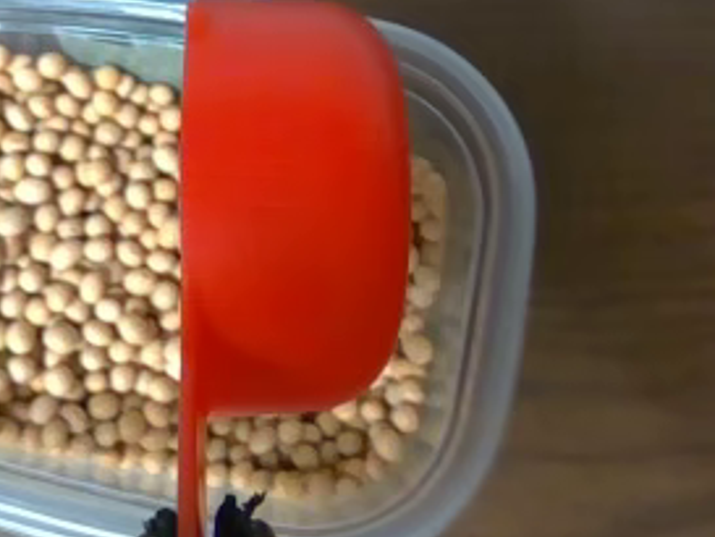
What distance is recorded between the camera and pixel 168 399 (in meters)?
0.193

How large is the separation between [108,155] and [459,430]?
0.101m

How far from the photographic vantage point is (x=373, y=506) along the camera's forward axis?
179mm

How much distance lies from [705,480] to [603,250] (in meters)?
0.066

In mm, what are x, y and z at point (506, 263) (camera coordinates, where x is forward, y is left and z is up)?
(179, -28, 1)

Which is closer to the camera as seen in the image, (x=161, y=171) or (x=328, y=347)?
(x=328, y=347)

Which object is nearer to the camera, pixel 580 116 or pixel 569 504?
pixel 569 504

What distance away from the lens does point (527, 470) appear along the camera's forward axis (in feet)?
0.800

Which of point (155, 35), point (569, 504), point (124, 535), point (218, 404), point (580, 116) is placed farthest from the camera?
point (580, 116)

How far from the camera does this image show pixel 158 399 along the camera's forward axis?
0.193m

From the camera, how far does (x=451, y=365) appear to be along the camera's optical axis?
0.182 m

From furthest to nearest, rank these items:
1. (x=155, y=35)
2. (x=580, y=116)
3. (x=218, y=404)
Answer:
(x=580, y=116) → (x=155, y=35) → (x=218, y=404)

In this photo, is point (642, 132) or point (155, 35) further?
point (642, 132)

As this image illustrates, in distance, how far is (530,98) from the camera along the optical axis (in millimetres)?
263

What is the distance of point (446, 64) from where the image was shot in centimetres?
18.6

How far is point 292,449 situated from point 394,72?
10.8 cm

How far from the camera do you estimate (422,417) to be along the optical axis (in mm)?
188

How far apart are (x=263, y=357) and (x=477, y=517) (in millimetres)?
152

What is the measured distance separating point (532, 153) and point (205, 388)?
175 millimetres

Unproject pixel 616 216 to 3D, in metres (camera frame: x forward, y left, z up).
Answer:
(0.258, -0.070, 0.014)

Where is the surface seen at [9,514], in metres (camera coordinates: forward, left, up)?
(0.165, 0.072, -0.051)

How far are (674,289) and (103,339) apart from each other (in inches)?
6.20

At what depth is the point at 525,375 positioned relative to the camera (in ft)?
0.816
